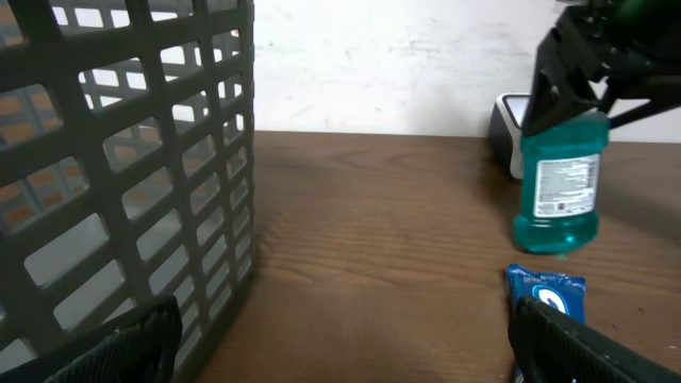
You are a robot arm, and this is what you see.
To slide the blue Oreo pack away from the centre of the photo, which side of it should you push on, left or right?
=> left
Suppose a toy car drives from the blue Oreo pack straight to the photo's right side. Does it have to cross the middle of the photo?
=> no
